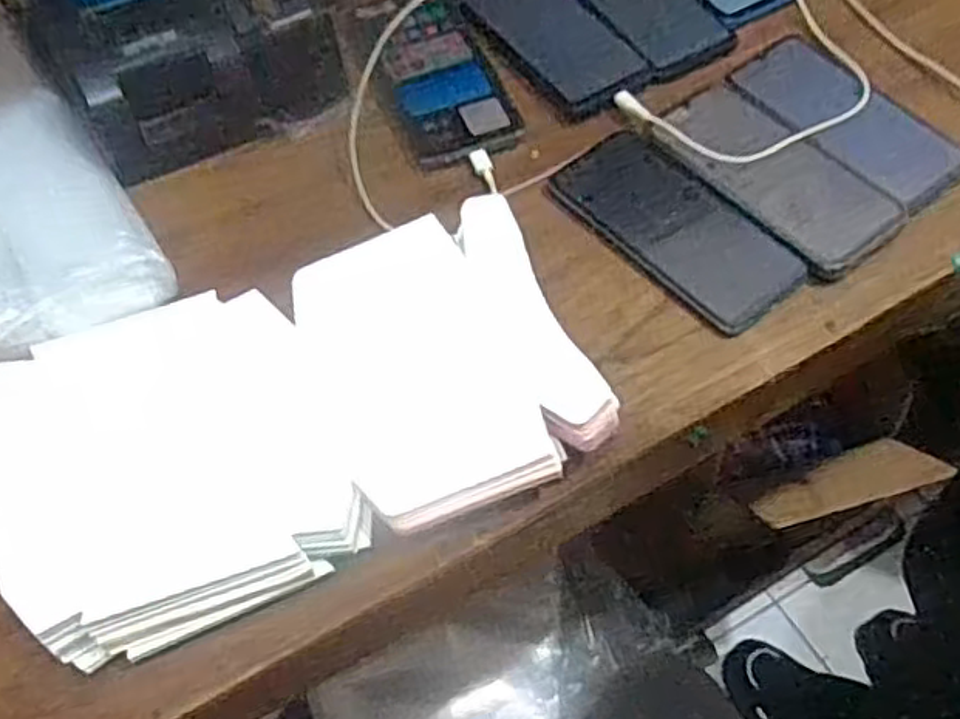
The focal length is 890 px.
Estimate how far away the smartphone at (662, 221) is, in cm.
57.1
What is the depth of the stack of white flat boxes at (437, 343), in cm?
50.8
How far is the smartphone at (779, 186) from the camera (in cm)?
58.9
